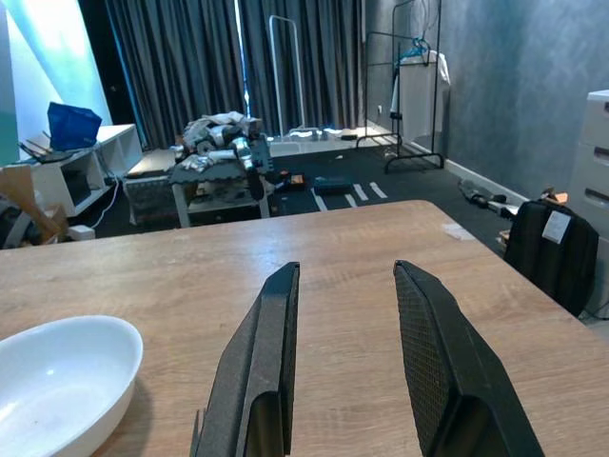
Of the point at (48,297) and the point at (99,349), the one with the larger depth is the point at (48,297).
Ranking the point at (41,443) and the point at (41,316) by depth, the farther comes out as the point at (41,316).
Looking through the camera, the point at (571,327) is about 0.349 m away.
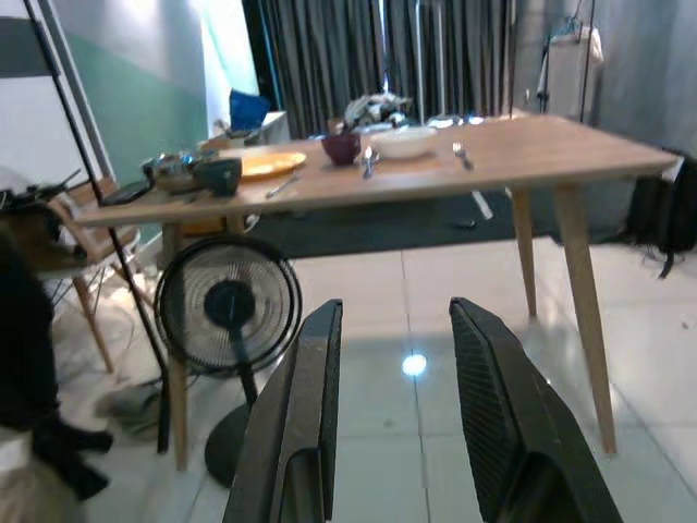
Of the point at (452,140) and the white bowl seen at (405,141), the one with the larger depth is the point at (452,140).
Looking through the camera, the dark mug seen at (222,173) is about 0.836 m away.
